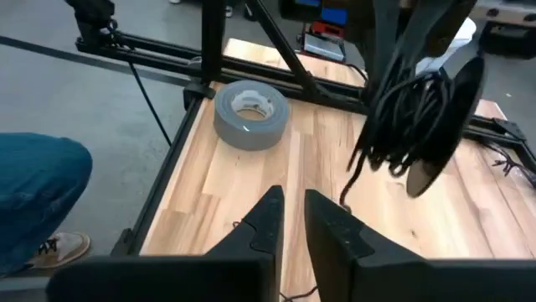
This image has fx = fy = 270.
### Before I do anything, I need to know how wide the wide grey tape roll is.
Approximately 126 mm.

